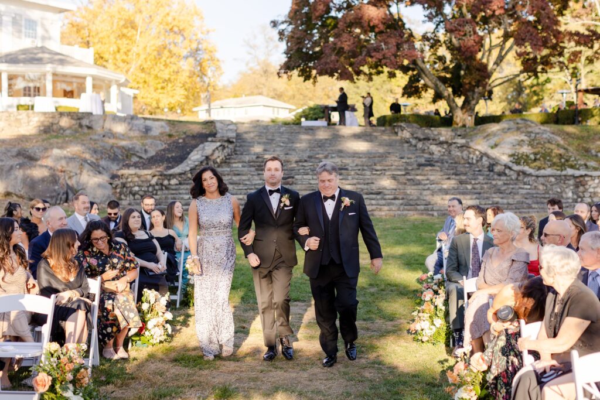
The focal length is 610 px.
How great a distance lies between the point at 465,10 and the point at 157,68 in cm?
2082

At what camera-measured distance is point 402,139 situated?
25125mm

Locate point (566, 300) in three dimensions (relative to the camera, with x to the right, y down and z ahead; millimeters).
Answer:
(1751, 662, 3988)

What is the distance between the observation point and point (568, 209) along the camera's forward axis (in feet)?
62.3

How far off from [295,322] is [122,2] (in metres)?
37.3

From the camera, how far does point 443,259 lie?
24.2 ft

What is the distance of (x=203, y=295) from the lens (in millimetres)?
6184

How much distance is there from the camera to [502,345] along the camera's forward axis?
14.2 feet

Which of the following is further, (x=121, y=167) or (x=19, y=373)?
(x=121, y=167)

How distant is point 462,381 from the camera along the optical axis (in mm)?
4426

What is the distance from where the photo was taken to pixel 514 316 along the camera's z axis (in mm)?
4441

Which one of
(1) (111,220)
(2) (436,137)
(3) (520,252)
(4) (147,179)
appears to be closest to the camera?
(3) (520,252)

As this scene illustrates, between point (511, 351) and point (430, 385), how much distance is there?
1.29 meters

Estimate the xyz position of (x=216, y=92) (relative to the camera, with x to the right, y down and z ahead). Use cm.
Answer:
(-935, -1201, 6794)

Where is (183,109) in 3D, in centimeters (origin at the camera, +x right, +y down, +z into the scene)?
(-923, -717, 4791)

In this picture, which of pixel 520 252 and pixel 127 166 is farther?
pixel 127 166

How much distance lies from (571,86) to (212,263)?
43344 mm

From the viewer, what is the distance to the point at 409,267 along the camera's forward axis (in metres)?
10.6

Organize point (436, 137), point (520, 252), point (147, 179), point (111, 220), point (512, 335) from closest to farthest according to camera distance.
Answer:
point (512, 335) → point (520, 252) → point (111, 220) → point (147, 179) → point (436, 137)

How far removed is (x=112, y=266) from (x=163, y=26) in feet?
122

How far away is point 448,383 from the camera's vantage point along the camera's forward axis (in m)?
5.36

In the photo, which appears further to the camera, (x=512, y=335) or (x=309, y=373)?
(x=309, y=373)

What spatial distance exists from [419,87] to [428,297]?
1042 inches
